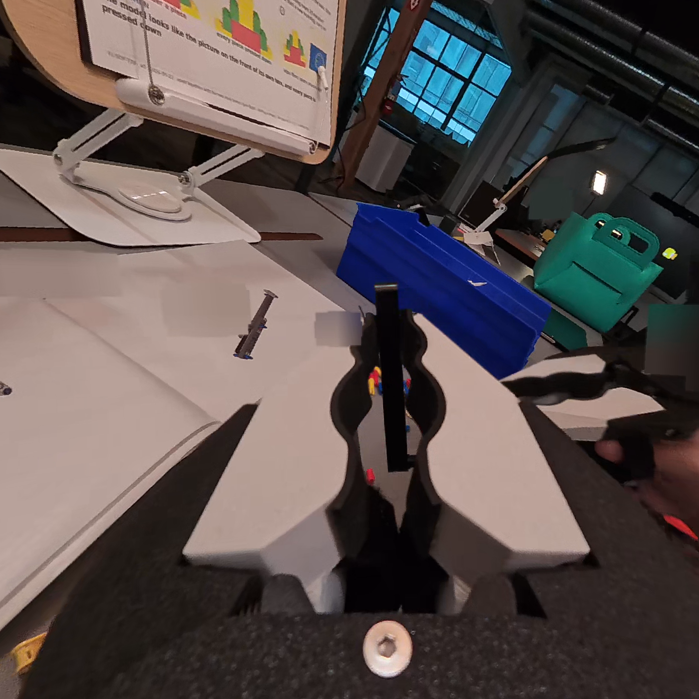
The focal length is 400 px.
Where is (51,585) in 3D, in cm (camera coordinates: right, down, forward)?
(-11.7, 9.6, 17.4)

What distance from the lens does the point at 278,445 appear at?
3.37 inches

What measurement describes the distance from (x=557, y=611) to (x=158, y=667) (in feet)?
0.170

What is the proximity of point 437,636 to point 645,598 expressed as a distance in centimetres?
3.2

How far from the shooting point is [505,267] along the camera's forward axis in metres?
1.396

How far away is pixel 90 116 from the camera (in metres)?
2.355

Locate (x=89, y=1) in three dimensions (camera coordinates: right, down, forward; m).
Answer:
(-0.161, -0.221, 0.292)

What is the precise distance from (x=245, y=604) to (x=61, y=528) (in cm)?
16.3

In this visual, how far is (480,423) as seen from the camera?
8.7 cm

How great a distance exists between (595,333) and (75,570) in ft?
4.518

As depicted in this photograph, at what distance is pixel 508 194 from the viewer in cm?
143.4

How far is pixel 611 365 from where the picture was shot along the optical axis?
0.269 meters

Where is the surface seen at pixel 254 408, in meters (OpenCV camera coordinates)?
(-0.021, 0.014, 0.098)

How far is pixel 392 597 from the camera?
0.225 m

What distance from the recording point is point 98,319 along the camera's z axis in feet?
0.995

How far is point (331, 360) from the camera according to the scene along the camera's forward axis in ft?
0.369
